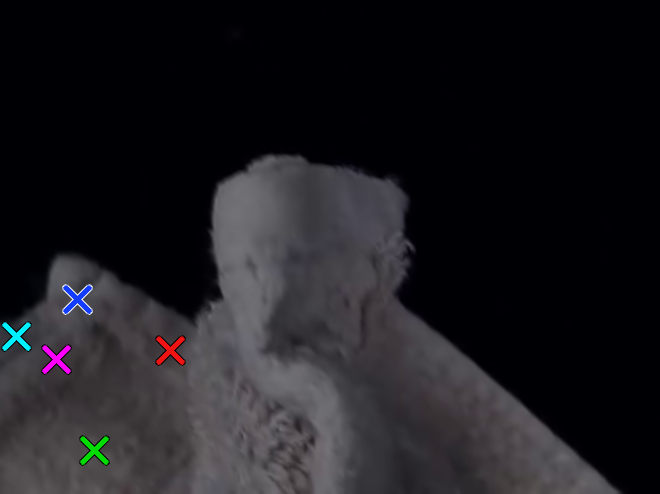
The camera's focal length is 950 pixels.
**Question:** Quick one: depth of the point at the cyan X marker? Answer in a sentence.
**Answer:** It's roughly 20.9 centimetres from the lens.

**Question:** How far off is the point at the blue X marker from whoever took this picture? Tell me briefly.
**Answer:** Approximately 21.6 centimetres.

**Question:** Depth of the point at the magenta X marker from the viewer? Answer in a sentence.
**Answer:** Its depth is about 20.8 centimetres.

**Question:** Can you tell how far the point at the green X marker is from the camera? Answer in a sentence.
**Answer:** It's about 20.0 centimetres away.

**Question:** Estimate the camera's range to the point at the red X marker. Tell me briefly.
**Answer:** Estimated at 21.5 centimetres.

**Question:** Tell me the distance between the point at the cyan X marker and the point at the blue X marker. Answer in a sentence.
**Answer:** I get 1.7 centimetres.

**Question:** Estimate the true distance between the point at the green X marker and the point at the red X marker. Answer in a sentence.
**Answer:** I'd say 3.0 centimetres.

